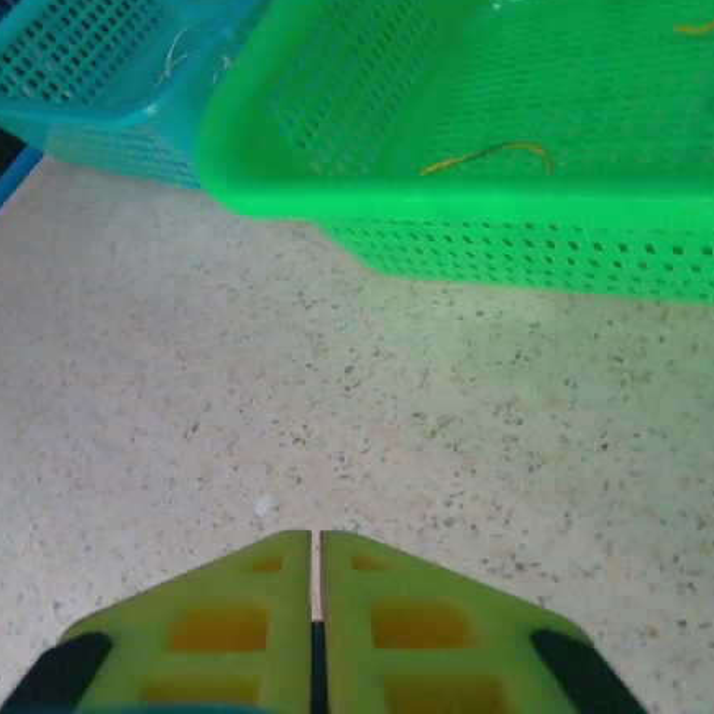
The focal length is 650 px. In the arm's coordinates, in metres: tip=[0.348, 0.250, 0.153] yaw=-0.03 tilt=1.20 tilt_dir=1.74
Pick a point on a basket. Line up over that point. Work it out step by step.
Basket: at (401, 53)
Going straight down, the gripper lands at: (534, 711)
Error right in the picture ≈ 0.009 m (measured parallel to the ground, though from here the point appears left of the landing spot)
Error up in the picture ≈ 0.304 m
Picture right, in the arm's axes = (cos(yaw), sin(yaw)) = (cos(-0.03), sin(-0.03)) = (1.000, -0.030)
Picture up, in the arm's axes = (-sin(yaw), cos(yaw)) = (0.030, 1.000)
Move = error right × picture right + error up × picture up = 0.009 × (1.000, -0.030) + 0.304 × (0.030, 1.000) = (0.018, 0.304) m
New position = tip + move = (0.348, 0.250) + (0.018, 0.304) = (0.366, 0.554) m
Distance to move = √(0.018² + 0.304²) = 0.305 m
Lined up already (within 0.02 m)? 0.305 ≥ 0.02, so no
